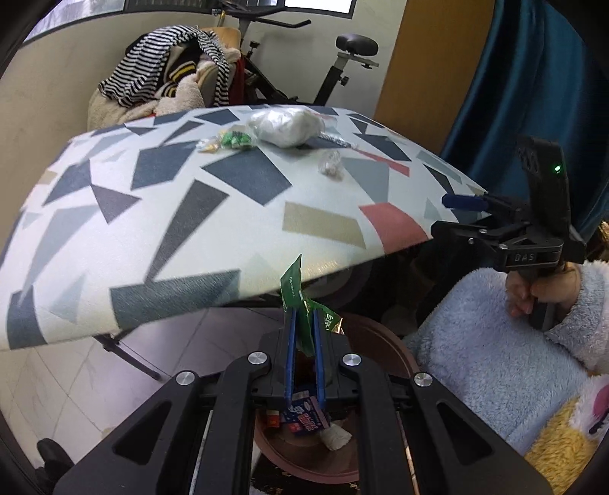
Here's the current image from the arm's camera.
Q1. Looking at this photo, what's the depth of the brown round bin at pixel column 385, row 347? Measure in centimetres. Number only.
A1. 34.5

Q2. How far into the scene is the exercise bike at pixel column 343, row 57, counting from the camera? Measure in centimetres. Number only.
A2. 80.2

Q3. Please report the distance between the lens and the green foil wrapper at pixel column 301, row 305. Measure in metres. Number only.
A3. 0.120

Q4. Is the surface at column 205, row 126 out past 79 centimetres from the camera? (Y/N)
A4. N.

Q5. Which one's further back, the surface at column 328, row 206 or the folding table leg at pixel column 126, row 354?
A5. folding table leg at pixel column 126, row 354

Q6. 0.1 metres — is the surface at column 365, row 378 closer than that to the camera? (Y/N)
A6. Y.

